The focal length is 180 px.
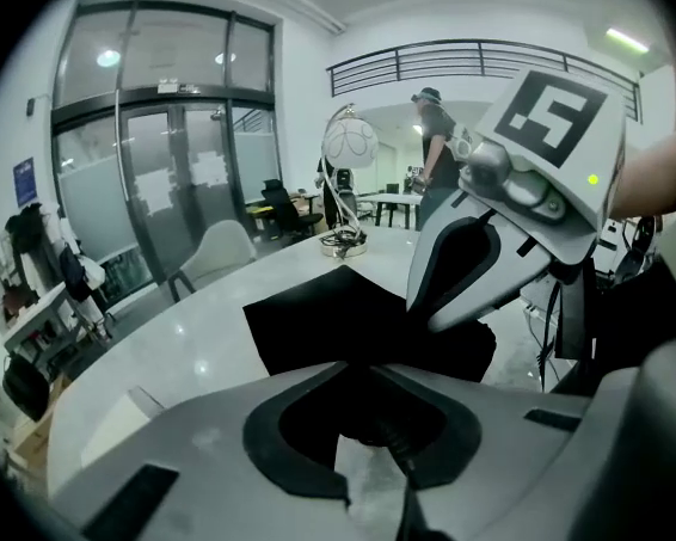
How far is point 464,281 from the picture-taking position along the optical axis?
0.340 feet

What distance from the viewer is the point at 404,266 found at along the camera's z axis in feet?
1.446

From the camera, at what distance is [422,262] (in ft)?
0.440

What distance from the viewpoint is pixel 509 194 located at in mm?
80

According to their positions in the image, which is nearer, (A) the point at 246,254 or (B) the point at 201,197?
(A) the point at 246,254

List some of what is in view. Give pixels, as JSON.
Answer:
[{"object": "person", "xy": [431, 135]}]

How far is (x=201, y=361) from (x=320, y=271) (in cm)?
30.9

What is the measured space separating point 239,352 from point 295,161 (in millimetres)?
3582

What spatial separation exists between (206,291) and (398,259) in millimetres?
510

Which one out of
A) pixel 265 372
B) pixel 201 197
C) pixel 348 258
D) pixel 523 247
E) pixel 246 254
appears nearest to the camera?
pixel 523 247

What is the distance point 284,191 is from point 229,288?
8.467 feet

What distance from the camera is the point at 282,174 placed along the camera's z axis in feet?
10.488

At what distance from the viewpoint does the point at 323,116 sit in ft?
10.447

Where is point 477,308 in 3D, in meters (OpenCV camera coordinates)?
(0.087, 0.024, 0.093)

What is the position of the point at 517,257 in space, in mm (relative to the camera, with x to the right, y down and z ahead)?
(107, -9, 78)

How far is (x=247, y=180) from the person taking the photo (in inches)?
109.96

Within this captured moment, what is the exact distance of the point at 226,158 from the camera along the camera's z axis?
7.794ft

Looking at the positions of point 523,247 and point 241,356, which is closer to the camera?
point 523,247
